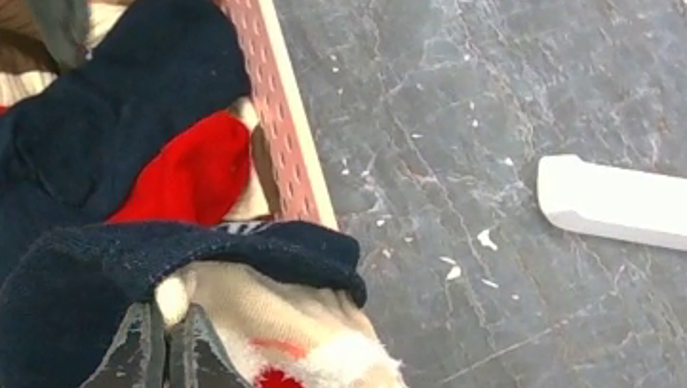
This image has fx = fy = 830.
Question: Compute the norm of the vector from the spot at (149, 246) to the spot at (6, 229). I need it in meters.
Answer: The distance is about 0.210 meters.

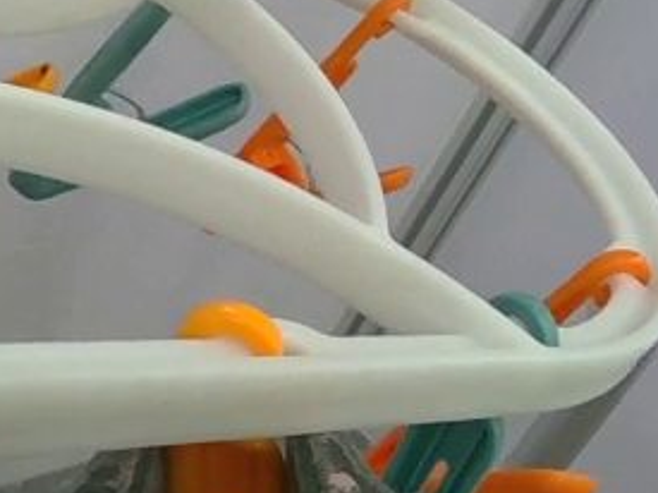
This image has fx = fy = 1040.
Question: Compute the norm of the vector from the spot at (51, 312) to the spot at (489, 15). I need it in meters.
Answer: The distance is about 0.358 meters.

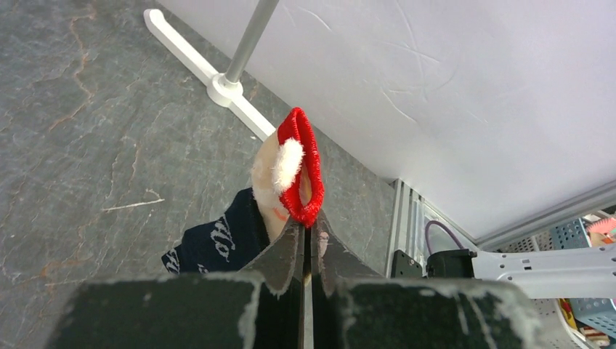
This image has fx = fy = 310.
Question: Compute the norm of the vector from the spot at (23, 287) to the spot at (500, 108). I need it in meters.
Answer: The distance is about 0.734 meters.

